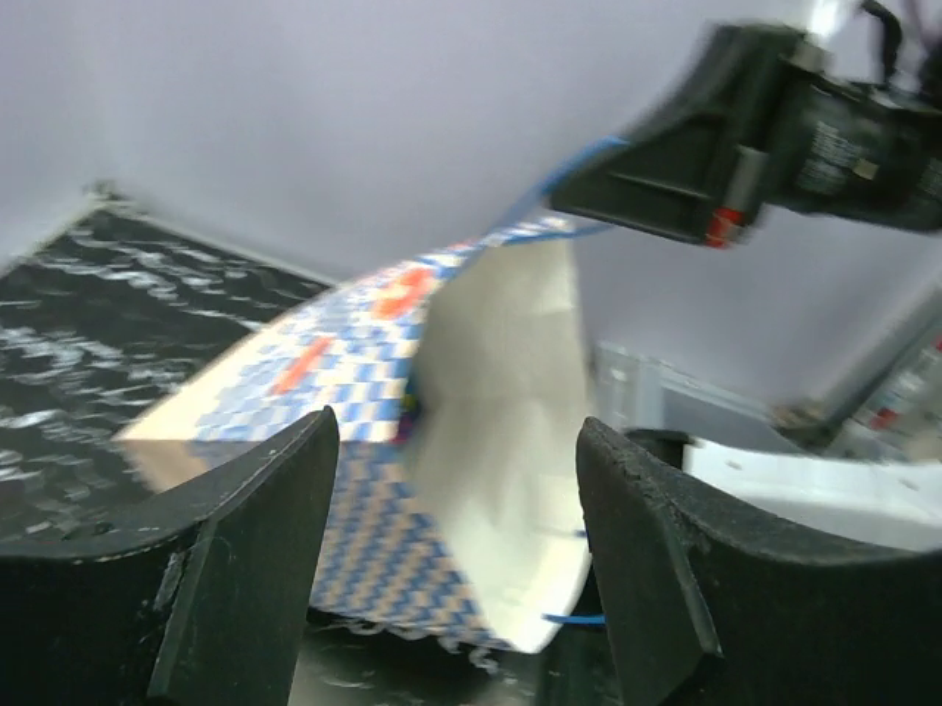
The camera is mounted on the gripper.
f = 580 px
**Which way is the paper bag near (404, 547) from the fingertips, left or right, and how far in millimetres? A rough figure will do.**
Roughly 30 mm to the left.

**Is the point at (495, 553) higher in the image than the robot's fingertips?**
No.

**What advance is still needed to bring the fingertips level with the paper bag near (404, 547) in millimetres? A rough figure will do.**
Approx. 42 mm.

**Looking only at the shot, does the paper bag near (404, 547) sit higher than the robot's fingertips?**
No.

